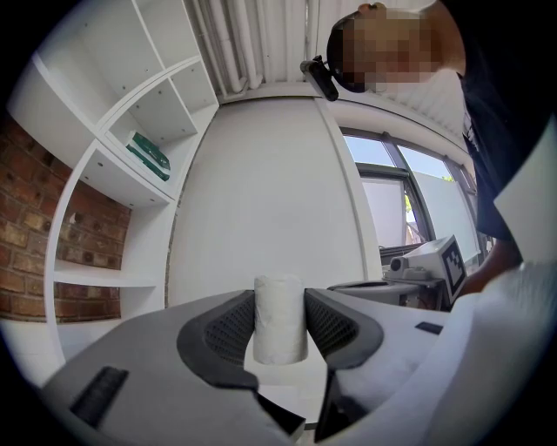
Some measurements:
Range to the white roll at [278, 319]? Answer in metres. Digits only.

0.092

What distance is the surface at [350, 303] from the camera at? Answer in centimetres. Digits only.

6.9

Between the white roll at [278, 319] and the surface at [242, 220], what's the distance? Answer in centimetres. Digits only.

62.8

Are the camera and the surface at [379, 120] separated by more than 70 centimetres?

Yes

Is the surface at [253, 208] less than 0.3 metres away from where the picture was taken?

No

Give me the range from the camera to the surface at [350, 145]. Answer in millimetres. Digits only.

1352

